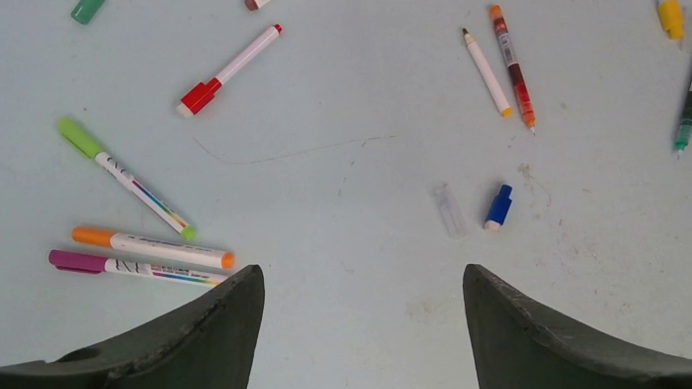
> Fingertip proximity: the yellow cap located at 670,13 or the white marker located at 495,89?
That would be the white marker.
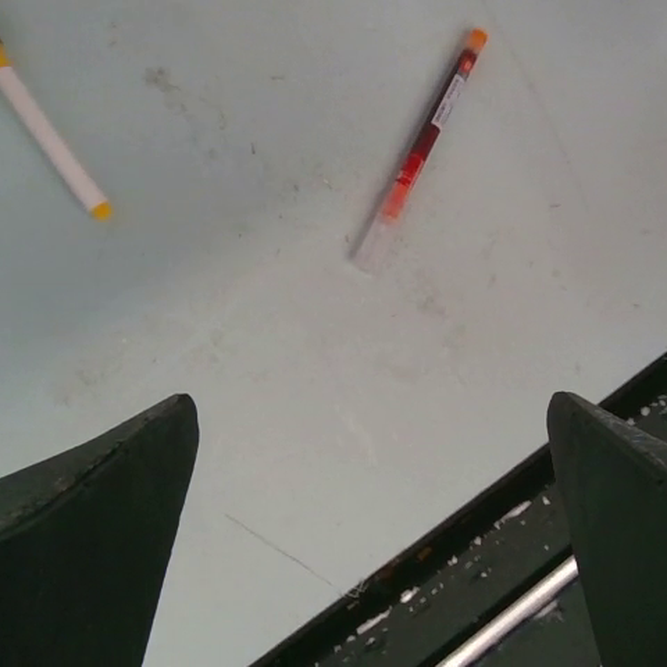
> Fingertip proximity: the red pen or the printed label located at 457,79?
That would be the red pen.
